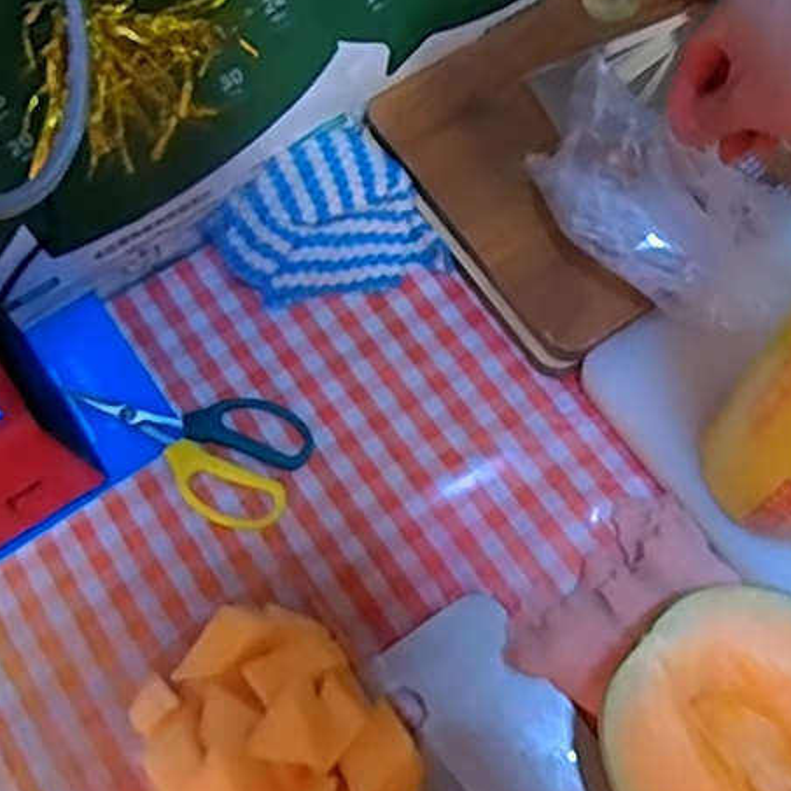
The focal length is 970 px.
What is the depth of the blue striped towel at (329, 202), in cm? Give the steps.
Edges: (232, 275), (410, 180)
Physical size parallel to the image plane ≈ 12.6 cm
Size in the image = √((410 - 232)² + (275 - 180)²) = 202 px
Distance = focal length · physical size / size in the image = 970 · 12.6 / 202 = 60.5 cm
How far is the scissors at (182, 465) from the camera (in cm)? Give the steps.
Edges: (72, 400), (289, 410)
Physical size parallel to the image plane ≈ 12.8 cm
Size in the image = √((289 - 72)² + (410 - 400)²) = 217 px
Distance = focal length · physical size / size in the image = 970 · 12.8 / 217 = 57.2 cm
